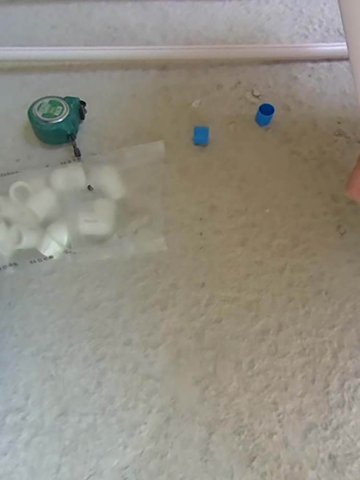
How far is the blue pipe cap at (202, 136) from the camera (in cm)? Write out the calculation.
Opposite edges: (201, 125), (201, 146)
Actual size ≈ 2.8 cm
Size in the image = 146 - 125 = 21 px
Focal length ≈ 330 px
Depth = focal length · actual size / size in the image = 330 · 2.8 / 21 = 44.0 cm
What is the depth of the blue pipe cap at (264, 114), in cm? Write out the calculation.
Opposite edges: (268, 103), (260, 126)
Actual size ≈ 3.5 cm
Size in the image = √((268 - 260)² + (126 - 103)²) = 24 px
Depth = focal length · actual size / size in the image = 330 · 3.5 / 24 = 48.1 cm
